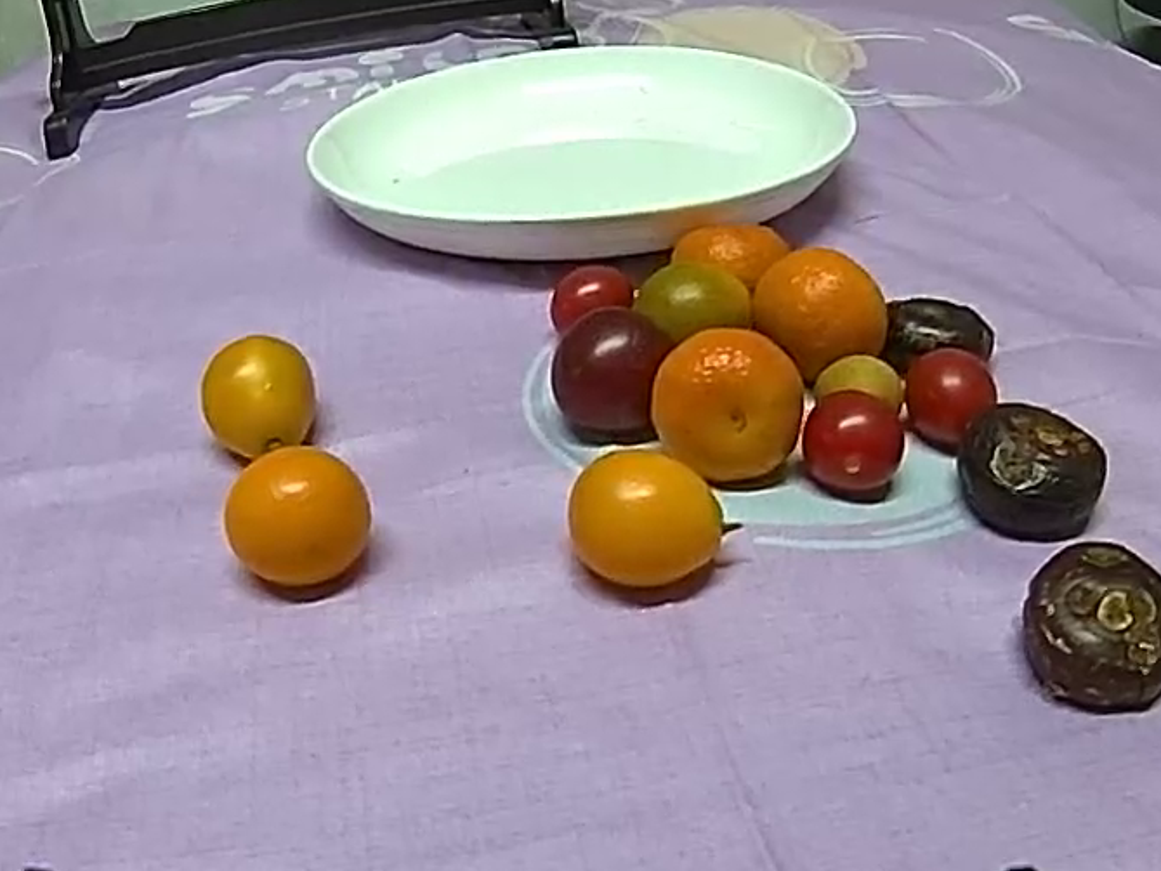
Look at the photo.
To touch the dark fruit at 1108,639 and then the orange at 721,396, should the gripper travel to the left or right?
left

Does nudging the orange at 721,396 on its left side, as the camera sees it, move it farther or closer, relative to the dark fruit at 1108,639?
closer

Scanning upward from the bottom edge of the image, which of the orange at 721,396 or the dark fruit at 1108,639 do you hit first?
the dark fruit

